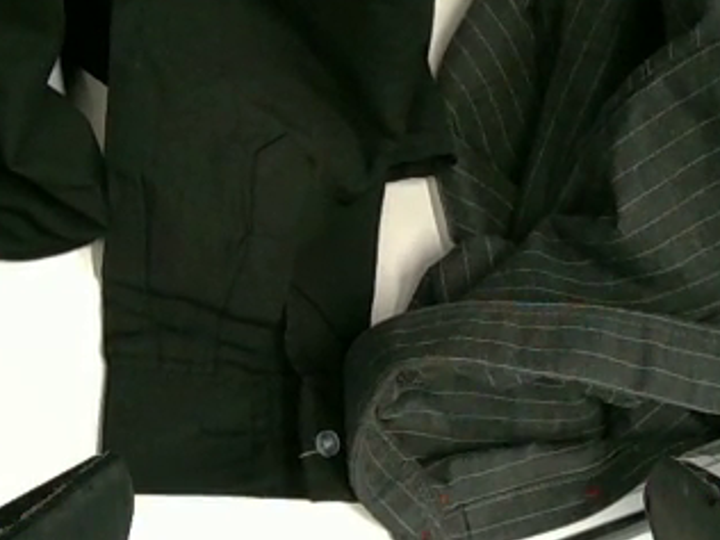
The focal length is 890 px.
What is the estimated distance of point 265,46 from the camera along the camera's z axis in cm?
36.4

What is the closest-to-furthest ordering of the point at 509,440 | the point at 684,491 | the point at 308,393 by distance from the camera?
the point at 684,491 < the point at 308,393 < the point at 509,440

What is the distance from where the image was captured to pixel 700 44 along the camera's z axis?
0.327 metres

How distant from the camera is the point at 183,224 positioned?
0.366 meters

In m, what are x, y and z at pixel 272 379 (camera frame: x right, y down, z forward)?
(-0.038, 0.048, 0.385)

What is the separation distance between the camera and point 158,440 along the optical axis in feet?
1.186

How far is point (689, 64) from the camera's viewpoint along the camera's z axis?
1.088 feet

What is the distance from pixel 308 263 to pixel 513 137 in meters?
0.138

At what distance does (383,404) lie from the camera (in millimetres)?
391

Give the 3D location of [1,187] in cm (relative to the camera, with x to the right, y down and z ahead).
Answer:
(-13.4, -3.0, 34.3)

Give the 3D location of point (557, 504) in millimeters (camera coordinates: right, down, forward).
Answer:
(96, 114, 417)

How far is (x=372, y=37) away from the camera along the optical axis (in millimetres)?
337

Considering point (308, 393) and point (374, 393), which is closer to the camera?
point (374, 393)

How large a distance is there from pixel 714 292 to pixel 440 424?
136 millimetres

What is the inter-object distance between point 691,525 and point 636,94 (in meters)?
0.252

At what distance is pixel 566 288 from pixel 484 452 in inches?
3.49

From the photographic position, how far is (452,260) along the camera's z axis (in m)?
0.416

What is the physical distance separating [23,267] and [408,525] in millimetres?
195

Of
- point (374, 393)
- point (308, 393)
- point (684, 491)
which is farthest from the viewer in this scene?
point (308, 393)

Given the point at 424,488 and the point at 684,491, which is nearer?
the point at 684,491

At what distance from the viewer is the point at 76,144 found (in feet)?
1.108

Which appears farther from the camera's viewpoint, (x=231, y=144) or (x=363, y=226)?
(x=363, y=226)

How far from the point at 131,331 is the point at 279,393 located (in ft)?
0.219
